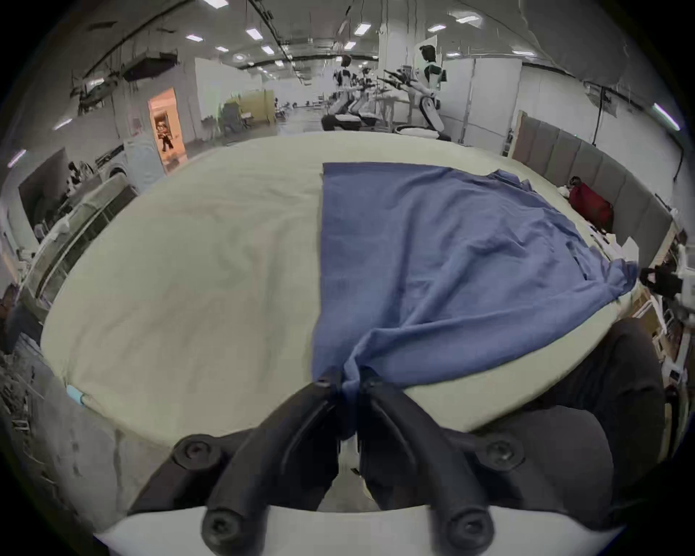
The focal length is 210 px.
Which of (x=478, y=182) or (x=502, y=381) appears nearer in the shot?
(x=502, y=381)

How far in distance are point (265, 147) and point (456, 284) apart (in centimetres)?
78.0

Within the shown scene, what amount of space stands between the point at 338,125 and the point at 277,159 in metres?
3.370

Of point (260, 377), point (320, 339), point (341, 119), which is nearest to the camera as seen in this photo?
point (260, 377)

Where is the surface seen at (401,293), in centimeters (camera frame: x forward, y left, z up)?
(19.2, -5.1, -1.4)

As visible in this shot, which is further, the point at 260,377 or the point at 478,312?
the point at 478,312

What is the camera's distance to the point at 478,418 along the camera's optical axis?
4.57 inches

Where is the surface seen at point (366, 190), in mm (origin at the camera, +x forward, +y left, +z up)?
(307, -29, 140)

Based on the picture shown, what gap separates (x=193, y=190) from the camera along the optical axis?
0.370 metres

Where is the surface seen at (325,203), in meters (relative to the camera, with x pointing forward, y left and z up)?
(0.280, 0.031, 0.108)

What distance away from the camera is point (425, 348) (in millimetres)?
152

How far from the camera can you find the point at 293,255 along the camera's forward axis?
8.15 inches

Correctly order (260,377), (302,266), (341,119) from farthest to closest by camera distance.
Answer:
(341,119) → (302,266) → (260,377)

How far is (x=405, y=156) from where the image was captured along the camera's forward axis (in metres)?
0.505

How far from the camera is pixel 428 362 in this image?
0.145 metres

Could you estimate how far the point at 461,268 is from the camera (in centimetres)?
20.2

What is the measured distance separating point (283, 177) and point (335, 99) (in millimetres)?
3843

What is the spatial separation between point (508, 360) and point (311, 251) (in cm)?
22.7

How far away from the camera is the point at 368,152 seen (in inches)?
20.62

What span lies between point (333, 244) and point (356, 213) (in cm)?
7.3

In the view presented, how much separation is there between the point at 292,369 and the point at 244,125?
25.475ft

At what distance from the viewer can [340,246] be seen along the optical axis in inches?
8.90

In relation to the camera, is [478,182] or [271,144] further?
[271,144]
